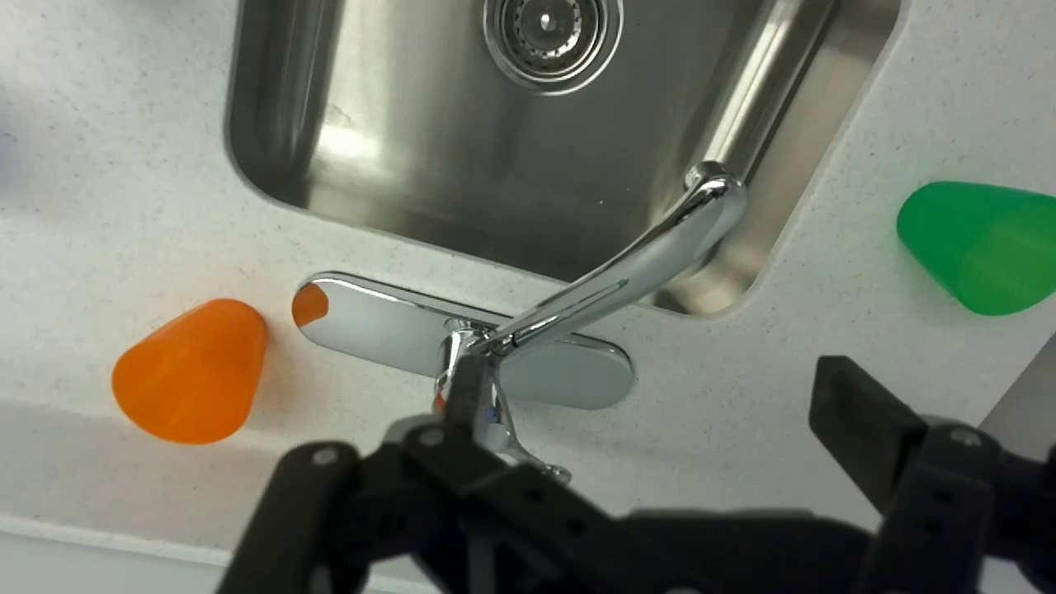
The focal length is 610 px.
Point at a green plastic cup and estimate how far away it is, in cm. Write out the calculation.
Location: (982, 247)
Endpoints: (975, 183), (975, 313)
Size in pixels = 313 - 183 = 130 px
Physical size ≈ 8.2 cm
Depth = focal length * physical size / size in pixels = 610 * 8.2 / 130 = 38.5 cm
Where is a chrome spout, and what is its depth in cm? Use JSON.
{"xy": [620, 284], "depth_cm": 29.9}
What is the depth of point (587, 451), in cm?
50.9
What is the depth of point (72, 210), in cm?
39.3
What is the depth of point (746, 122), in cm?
51.9
